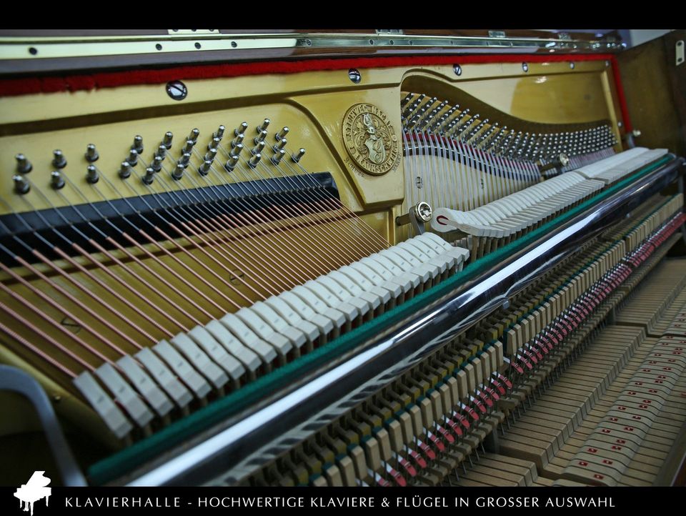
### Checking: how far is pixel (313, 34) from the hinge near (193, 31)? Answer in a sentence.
The distance is about 0.16 m.

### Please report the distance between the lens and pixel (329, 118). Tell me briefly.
Maybe 0.78 m.

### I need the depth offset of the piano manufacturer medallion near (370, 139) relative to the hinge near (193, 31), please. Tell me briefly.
By about 0.16 m.

